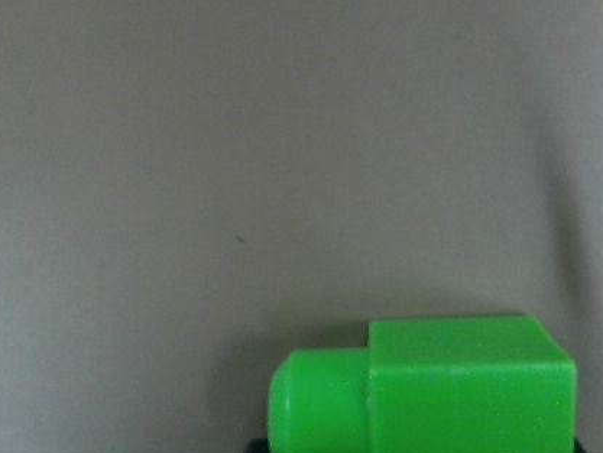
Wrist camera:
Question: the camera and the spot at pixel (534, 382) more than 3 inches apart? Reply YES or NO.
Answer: YES

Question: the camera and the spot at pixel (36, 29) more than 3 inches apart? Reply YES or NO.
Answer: YES

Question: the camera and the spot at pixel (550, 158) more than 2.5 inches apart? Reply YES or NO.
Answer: YES

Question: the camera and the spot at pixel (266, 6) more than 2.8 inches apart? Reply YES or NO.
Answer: YES

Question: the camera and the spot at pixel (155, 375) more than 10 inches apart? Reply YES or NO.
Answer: NO

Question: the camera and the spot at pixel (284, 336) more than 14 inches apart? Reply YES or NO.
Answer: NO

